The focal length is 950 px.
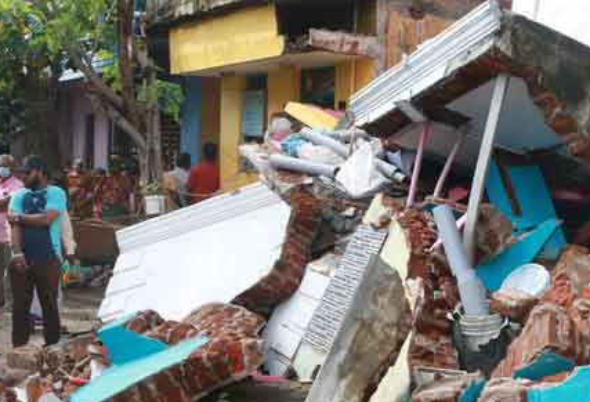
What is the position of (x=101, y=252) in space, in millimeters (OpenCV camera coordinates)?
(-2629, 695, 13275)

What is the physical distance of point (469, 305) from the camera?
20.1 ft

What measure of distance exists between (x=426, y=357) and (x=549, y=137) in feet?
7.44

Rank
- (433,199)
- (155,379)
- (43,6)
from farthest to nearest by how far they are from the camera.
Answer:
(43,6) > (433,199) > (155,379)

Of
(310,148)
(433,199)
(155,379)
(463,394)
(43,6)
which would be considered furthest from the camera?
(43,6)

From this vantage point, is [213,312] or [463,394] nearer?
[463,394]

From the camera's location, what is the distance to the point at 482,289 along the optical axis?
20.5 ft

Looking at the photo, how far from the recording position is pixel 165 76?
762 inches

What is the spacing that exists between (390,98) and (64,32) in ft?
21.0

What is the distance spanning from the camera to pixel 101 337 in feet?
21.1

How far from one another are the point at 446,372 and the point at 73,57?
27.6 ft

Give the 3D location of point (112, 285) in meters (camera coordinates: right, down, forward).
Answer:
(-1.68, 0.78, 9.01)

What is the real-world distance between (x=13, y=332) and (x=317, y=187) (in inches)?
123

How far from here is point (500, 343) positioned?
5.90 meters

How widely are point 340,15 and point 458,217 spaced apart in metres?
7.55

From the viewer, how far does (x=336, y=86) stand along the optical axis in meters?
14.2

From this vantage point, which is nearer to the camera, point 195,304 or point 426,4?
point 195,304

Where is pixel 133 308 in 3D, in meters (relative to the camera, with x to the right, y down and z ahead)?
(-1.41, 0.94, 8.49)

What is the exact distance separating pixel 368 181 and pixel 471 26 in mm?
2189

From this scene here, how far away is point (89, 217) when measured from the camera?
645 inches

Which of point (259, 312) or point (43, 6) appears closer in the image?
point (259, 312)

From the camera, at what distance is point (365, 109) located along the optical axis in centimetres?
752

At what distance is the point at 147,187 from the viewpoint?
12.7 metres
